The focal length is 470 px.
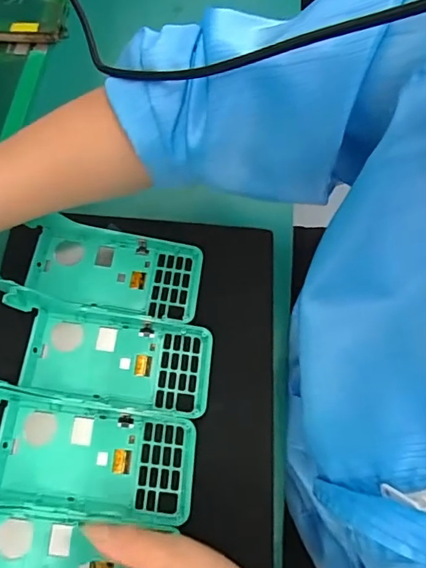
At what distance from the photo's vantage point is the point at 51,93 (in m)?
0.62

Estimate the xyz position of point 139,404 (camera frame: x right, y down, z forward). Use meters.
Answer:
(-0.064, 0.096, 0.390)

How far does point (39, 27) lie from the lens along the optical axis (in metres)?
0.51

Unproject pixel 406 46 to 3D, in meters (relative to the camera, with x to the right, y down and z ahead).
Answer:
(0.089, -0.114, 0.226)

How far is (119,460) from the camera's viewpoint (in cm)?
37.7

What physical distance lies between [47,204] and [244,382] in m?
0.23

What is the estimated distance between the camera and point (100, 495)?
365 mm

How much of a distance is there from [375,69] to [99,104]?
0.17 meters

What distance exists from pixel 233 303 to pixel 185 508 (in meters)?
0.17

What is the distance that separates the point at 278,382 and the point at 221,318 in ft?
0.26

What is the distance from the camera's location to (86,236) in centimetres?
43.4

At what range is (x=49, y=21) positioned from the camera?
516 mm

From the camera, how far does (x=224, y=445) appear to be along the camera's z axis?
0.42 meters

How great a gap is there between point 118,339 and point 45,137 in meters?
0.18

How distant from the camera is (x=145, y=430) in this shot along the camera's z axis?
15.24 inches

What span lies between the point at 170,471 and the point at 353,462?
152 millimetres

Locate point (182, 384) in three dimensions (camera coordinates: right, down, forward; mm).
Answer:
(-30, 81, 403)

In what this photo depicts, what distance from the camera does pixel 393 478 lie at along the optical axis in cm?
26.2
